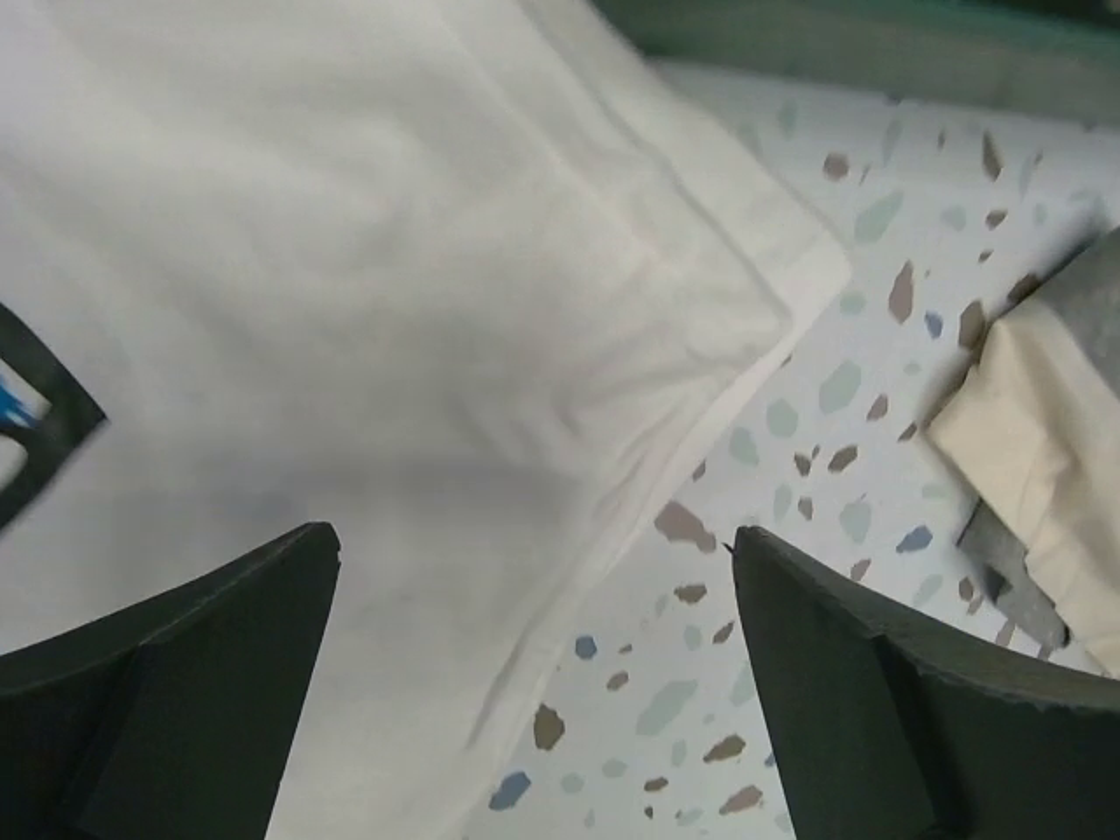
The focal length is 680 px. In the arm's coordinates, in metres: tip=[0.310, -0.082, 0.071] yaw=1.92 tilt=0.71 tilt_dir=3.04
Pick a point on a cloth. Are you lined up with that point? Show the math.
Cloth: at (359, 270)
Where the gripper would land if lowered straight down: (475, 473)
Gap right in the picture ≈ -0.029 m
Gap up in the picture ≈ 0.056 m
Picture right, in the arm's axes = (cos(yaw), sin(yaw)) = (cos(1.92), sin(1.92)) = (-0.342, 0.940)
Picture up, in the arm's axes = (-sin(yaw), cos(yaw)) = (-0.940, -0.342)
Move = gap right * picture right + gap up * picture up = -0.029 * (-0.342, 0.940) + 0.056 * (-0.940, -0.342) = (-0.043, -0.046) m
New position = tip + move = (0.310, -0.082) + (-0.043, -0.046) = (0.267, -0.128) m
Length of the move = sqrt((-0.043)^2 + (-0.046)^2) = 0.063 m
Lined up (within 0.02 m)? 0.063 >= 0.02, so no
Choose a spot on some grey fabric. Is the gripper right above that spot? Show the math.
Grey fabric: at (998, 552)
Where the gripper would land if lowered straight down: (475, 473)
Gap right in the picture ≈ 0.214 m
Gap up in the picture ≈ -0.052 m
Picture right, in the arm's axes = (cos(yaw), sin(yaw)) = (cos(1.92), sin(1.92)) = (-0.342, 0.940)
Picture up, in the arm's axes = (-sin(yaw), cos(yaw)) = (-0.940, -0.342)
Move = gap right * picture right + gap up * picture up = 0.214 * (-0.342, 0.940) + (-0.052) * (-0.940, -0.342) = (-0.024, 0.219) m
New position = tip + move = (0.310, -0.082) + (-0.024, 0.219) = (0.286, 0.137) m
Length of the move = sqrt((-0.024)^2 + 0.219^2) = 0.220 m
Lined up (within 0.02 m)? 0.220 >= 0.02, so no
